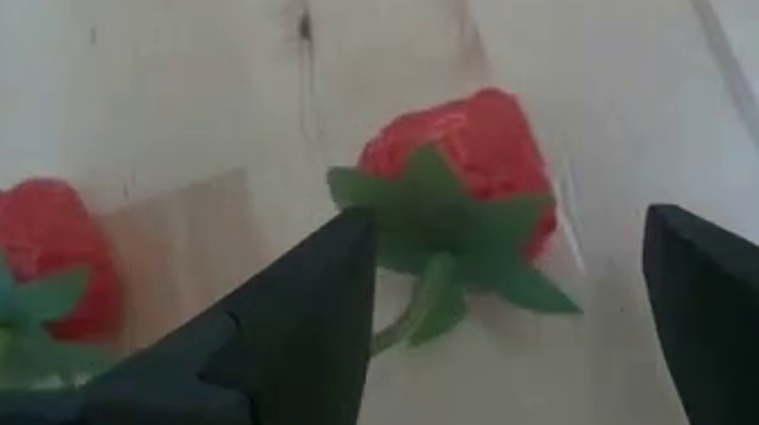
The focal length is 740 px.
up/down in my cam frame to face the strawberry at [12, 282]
Down, toward the strawberry at [12, 282].
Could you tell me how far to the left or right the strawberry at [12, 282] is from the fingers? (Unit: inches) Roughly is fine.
It comes to 3 inches left.
